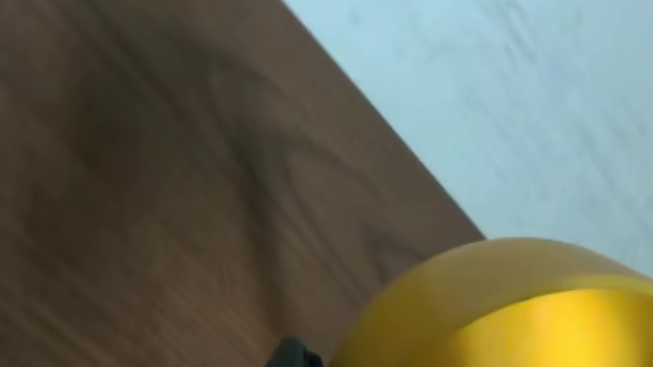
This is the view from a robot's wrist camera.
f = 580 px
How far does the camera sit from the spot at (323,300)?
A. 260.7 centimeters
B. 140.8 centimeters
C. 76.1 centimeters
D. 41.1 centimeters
D
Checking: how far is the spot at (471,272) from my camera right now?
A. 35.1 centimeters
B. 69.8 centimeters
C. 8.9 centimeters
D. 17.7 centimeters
C
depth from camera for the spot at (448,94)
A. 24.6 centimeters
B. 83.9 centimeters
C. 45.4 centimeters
C
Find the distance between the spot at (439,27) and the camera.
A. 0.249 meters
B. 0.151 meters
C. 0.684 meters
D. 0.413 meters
D
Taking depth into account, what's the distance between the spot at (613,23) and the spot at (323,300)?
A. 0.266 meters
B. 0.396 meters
A
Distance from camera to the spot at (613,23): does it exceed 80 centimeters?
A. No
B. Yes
A
